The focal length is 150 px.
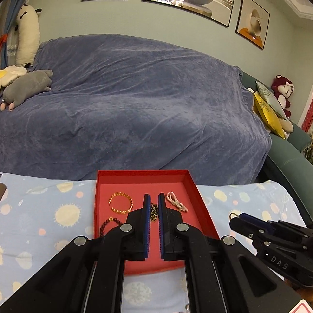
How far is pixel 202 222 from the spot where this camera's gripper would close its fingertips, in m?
0.248

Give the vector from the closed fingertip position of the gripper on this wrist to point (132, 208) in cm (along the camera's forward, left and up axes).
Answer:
(20.1, 5.6, -8.2)

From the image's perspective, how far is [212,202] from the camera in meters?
0.392

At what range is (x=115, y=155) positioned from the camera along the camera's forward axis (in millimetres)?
777

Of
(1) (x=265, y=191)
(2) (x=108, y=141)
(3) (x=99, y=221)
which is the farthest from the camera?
(2) (x=108, y=141)

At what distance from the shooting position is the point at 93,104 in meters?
0.765

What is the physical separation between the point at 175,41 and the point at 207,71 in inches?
16.81

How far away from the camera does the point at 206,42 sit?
114.8 centimetres

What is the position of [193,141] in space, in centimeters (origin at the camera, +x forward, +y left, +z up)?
(83.0, -21.2, 8.9)

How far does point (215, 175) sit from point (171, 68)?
0.867 meters

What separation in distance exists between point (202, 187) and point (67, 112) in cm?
73.2

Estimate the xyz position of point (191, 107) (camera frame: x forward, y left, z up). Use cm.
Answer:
(99.2, -24.7, 34.9)

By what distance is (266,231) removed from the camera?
11.9 centimetres

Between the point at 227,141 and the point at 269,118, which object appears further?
the point at 269,118

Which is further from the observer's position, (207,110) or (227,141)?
(207,110)

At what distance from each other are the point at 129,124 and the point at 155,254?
61.7cm

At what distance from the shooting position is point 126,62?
3.052ft

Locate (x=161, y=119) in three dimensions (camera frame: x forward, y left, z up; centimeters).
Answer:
(77.8, -2.5, 19.8)

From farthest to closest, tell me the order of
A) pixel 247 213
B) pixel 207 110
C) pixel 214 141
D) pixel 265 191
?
pixel 207 110
pixel 214 141
pixel 265 191
pixel 247 213

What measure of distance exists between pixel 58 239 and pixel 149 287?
205 mm

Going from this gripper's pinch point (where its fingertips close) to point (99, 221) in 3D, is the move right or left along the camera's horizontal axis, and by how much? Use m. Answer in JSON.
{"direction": "left", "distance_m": 0.122}

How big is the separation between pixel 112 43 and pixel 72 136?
2.927 ft

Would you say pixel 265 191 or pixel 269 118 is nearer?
pixel 265 191

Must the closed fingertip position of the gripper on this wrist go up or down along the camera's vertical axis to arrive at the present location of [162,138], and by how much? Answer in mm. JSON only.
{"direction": "up", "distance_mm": 134}

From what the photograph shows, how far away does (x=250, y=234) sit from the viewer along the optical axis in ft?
0.423

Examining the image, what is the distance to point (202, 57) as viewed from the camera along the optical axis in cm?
114.9

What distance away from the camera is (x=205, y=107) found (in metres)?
1.034
